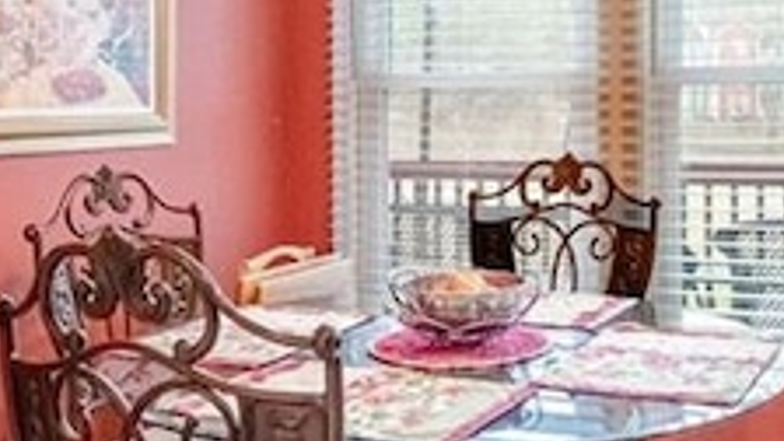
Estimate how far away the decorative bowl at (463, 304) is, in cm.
217.4
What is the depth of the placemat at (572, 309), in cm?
245.7
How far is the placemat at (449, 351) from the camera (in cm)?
211.9
